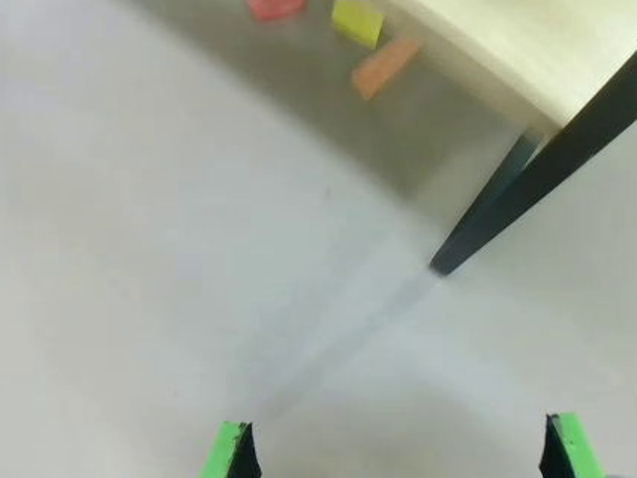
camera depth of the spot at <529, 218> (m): 0.293
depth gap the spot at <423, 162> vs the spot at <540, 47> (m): 0.165
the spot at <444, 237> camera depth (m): 0.290
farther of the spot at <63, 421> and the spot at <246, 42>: spot at <246, 42>
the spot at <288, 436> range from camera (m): 0.266
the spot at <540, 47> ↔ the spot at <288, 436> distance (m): 0.217
